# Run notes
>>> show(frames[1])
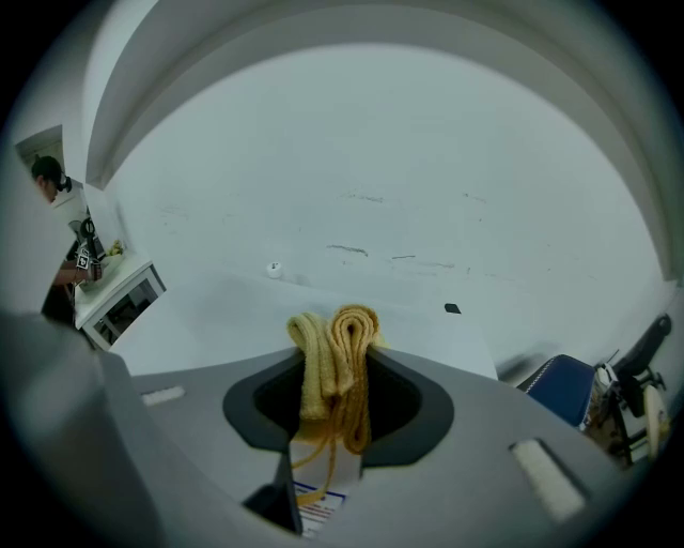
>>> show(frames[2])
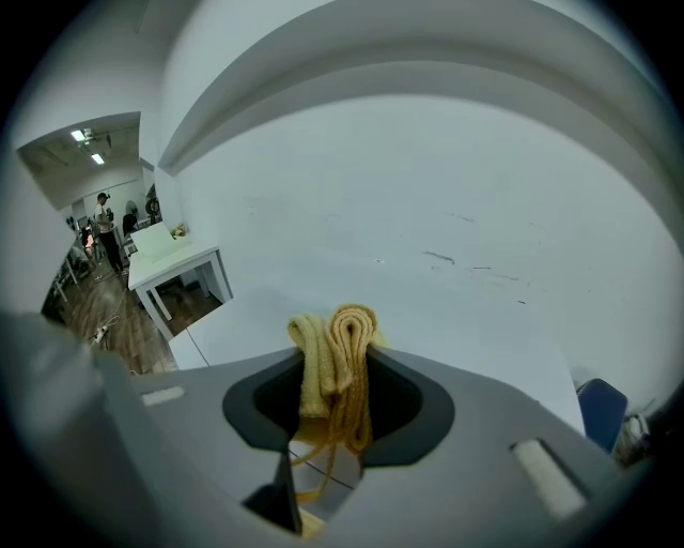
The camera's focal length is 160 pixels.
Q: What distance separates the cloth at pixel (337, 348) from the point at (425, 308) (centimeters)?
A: approx. 39.2 cm
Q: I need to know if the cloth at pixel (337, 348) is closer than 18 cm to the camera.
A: yes
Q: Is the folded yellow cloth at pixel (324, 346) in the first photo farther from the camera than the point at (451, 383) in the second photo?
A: yes
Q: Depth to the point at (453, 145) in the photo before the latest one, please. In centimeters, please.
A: approx. 16.9 cm
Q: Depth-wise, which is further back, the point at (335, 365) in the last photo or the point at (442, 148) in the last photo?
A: the point at (442, 148) in the last photo
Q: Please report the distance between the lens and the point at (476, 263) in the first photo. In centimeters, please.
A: approx. 25.2 cm
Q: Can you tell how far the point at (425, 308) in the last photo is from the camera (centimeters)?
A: approx. 40.1 cm
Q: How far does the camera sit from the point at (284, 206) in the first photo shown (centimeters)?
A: approx. 28.3 cm
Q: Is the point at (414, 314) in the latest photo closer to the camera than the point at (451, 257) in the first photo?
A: no
